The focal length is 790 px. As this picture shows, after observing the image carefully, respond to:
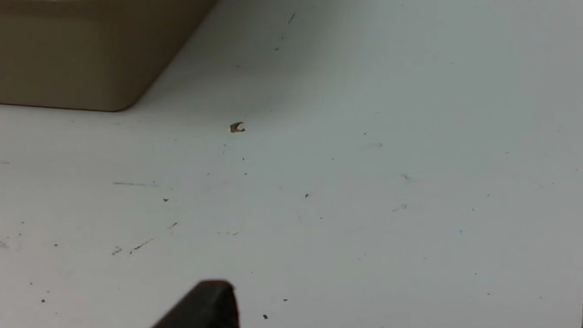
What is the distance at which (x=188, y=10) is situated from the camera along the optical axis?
19.97 inches

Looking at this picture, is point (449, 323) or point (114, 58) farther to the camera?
point (114, 58)

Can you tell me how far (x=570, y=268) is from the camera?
326 millimetres

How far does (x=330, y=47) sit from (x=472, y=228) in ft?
0.622

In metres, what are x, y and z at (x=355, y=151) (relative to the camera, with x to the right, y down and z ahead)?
(0.033, -0.006, 0.409)

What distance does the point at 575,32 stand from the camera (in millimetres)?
489

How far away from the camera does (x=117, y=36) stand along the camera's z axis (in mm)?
416

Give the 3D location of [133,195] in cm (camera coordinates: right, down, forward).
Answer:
(-7.6, 1.5, 39.9)

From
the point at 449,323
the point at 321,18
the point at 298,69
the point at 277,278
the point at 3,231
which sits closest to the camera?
the point at 449,323

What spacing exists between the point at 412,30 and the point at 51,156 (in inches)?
9.20

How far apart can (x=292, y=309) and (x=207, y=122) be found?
0.152 metres

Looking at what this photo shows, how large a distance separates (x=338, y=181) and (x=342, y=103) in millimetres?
71

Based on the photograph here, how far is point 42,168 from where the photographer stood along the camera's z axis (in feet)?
1.393

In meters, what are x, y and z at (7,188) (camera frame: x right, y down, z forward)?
(-0.140, 0.012, 0.415)

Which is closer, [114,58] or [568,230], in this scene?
[568,230]

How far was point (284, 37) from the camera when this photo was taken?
20.39 inches

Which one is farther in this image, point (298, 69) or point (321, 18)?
point (321, 18)

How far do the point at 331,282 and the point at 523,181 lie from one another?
0.111 metres

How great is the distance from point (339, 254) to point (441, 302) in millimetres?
52

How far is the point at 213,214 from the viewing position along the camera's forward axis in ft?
1.250

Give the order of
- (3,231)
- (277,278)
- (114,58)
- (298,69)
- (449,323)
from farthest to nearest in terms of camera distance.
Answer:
(298,69), (114,58), (3,231), (277,278), (449,323)

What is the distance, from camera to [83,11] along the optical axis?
395 mm

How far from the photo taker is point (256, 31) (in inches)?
20.81
